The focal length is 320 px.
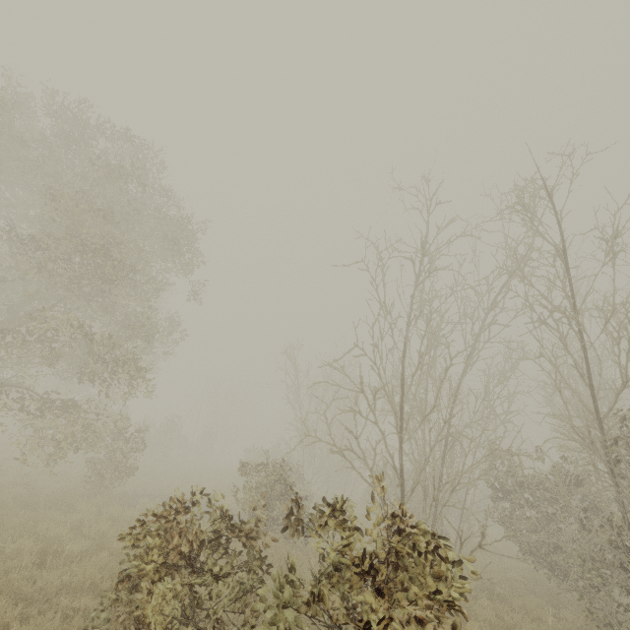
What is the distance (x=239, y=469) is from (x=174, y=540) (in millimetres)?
7247

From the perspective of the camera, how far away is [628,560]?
6.66 meters

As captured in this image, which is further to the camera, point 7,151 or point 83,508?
point 7,151

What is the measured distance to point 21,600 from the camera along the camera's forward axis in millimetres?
5016

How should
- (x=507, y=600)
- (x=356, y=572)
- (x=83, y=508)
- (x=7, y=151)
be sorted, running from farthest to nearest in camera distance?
(x=7, y=151) > (x=83, y=508) > (x=507, y=600) > (x=356, y=572)

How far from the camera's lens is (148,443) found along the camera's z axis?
2830 centimetres

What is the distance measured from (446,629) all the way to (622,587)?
22.5ft

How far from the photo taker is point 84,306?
11.6m

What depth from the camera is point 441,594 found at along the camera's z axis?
9.41ft

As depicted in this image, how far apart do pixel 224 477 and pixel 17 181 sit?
2208cm

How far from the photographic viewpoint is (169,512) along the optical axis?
4.20m

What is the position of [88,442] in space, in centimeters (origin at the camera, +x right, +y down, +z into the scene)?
(-786, 442, 1091)

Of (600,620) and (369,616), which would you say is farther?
(600,620)

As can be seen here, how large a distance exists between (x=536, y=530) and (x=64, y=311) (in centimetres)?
1839

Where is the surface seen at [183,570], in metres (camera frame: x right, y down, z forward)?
(-1.59, 3.08, 3.80)

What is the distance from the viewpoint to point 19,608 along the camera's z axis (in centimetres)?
466

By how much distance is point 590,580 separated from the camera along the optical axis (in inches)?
280

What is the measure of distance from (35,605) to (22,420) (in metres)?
7.04

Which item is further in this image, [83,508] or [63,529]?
[83,508]

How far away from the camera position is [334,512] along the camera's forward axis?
3453 mm

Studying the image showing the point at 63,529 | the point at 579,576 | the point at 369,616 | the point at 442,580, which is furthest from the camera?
the point at 63,529

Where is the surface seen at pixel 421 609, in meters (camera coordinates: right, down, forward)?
(0.96, 2.64, 2.82)

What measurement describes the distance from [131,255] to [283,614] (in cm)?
1079
